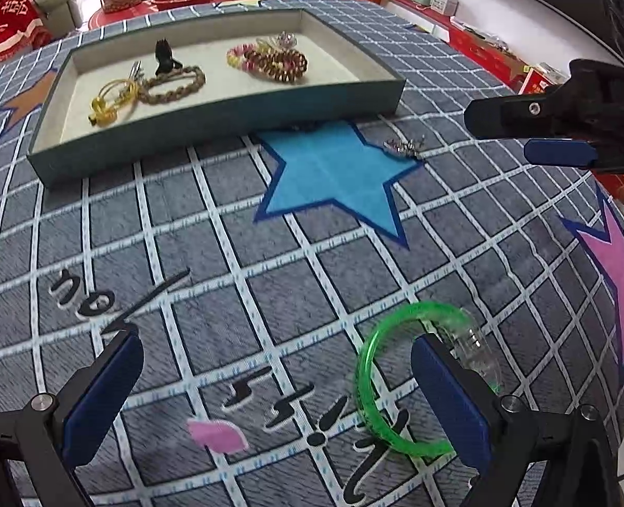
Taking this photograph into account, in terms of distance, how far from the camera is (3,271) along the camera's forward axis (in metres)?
0.129

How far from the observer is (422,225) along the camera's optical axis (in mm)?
192

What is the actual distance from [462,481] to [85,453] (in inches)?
6.12

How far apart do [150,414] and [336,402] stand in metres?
0.082

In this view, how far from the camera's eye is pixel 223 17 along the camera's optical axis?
290mm

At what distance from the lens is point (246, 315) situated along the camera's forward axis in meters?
0.146

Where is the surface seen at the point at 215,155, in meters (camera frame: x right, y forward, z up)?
(-0.064, 0.200, 0.065)

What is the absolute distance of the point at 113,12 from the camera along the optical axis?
72.8 cm

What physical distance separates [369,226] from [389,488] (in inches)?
5.51

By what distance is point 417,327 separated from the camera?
155 millimetres

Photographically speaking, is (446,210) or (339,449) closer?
(339,449)

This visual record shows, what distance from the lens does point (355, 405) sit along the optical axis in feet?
0.430

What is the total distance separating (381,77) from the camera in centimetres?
25.4

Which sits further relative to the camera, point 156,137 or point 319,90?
point 319,90

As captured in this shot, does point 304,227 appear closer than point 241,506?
No

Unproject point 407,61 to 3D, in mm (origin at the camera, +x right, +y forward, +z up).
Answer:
(127, 338, 237)

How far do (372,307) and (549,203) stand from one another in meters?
0.216
